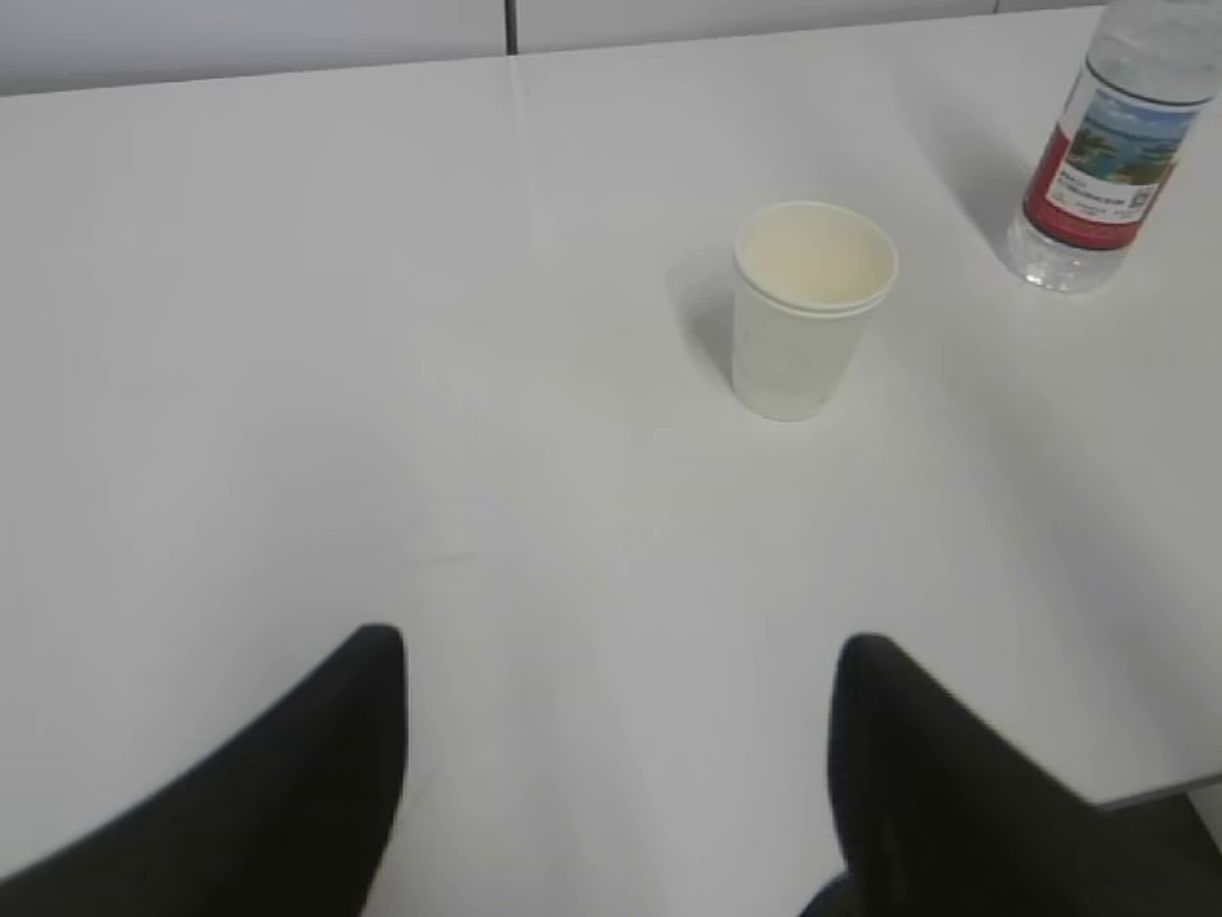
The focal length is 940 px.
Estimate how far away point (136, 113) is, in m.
0.63
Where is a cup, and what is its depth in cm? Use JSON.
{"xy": [812, 306], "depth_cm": 38.7}
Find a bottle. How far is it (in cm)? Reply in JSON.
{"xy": [1108, 163], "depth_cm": 45.2}
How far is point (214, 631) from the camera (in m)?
0.38
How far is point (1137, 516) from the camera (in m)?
0.42
